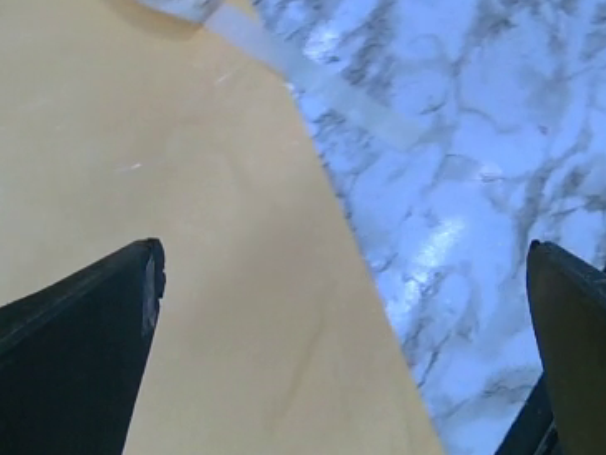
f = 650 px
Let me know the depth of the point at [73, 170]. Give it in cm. Approx. 43.2 centimeters.
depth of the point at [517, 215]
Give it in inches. Approx. 19.7 inches.
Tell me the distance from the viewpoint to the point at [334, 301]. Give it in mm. Approx. 460 millimeters.
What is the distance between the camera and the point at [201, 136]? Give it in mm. Approx. 454 millimeters.
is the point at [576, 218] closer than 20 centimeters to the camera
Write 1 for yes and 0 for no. 0
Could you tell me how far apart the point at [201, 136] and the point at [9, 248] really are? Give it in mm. Approx. 138 millimeters.
